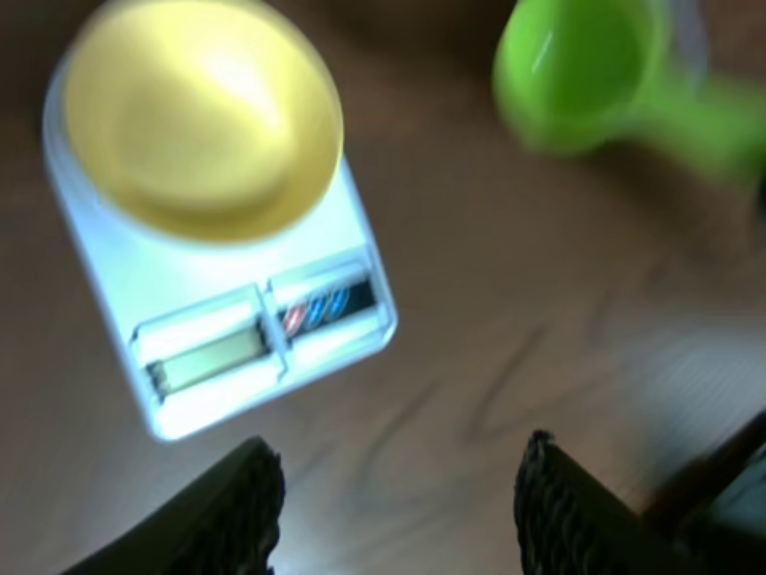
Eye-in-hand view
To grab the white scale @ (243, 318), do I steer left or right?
left
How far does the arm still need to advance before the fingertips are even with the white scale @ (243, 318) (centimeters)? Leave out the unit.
18.3
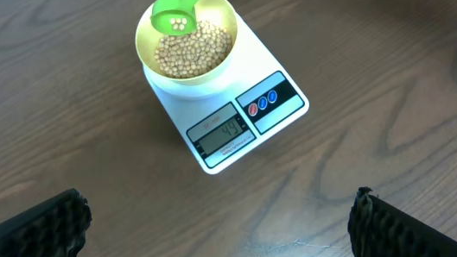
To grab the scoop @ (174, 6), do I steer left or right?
left
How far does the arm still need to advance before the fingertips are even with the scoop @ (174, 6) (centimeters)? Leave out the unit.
20.7
